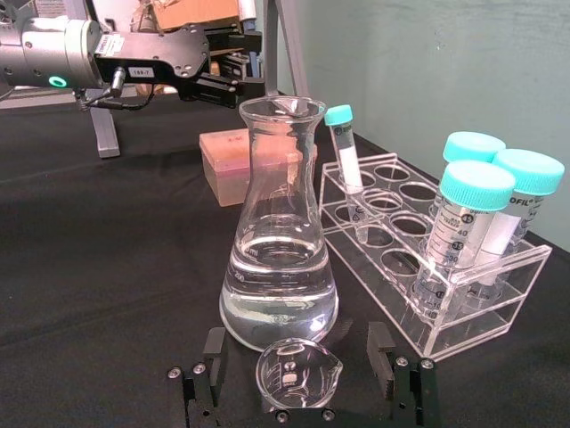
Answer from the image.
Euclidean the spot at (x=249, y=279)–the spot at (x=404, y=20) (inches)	35.5
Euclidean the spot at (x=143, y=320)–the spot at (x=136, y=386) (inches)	2.0
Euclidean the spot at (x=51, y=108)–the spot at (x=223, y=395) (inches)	26.3
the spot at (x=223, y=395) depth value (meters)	0.206
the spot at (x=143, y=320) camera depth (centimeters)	25.1
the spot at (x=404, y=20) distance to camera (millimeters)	869
